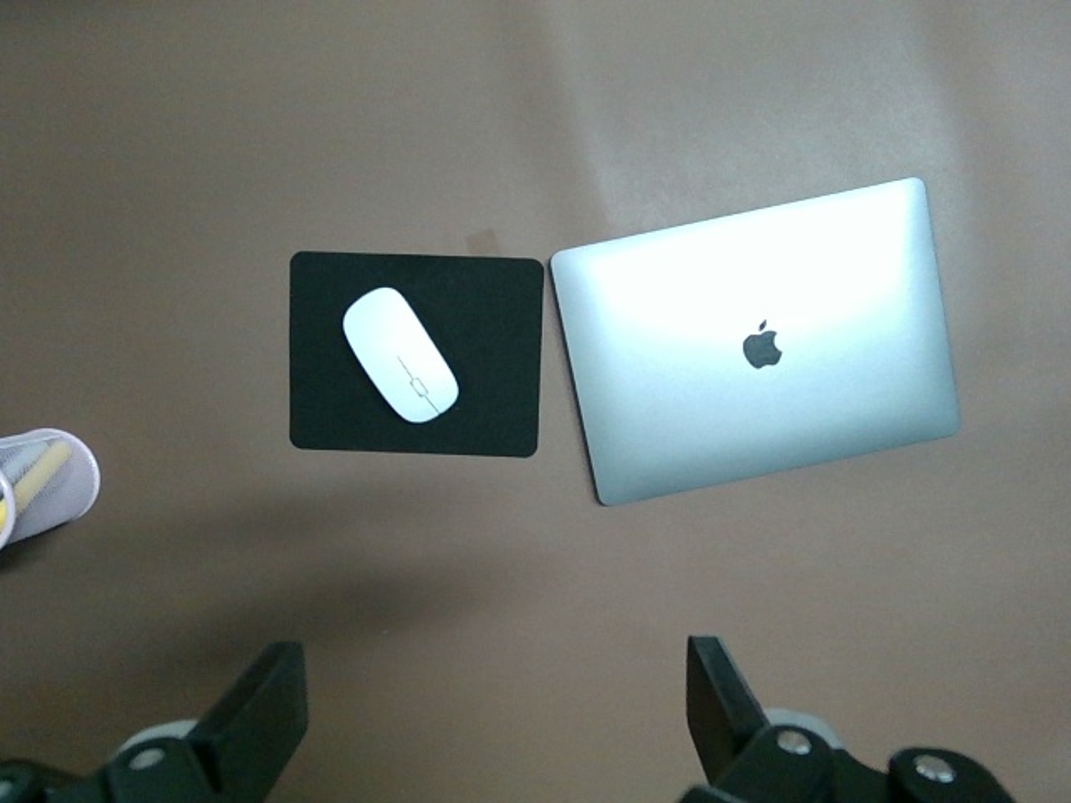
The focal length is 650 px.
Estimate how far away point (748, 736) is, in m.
0.112
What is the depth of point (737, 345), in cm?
52.1
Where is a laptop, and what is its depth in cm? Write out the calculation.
Location: (763, 342)
Edges: (575, 381), (941, 304)
Span in the image = √((941 - 575)² + (381 - 304)²) = 374 px
Real span ≈ 30.1 cm
Depth = focal length · real span / span in the image = 650 · 30.1 / 374 = 52.3 cm
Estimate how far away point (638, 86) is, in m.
0.510
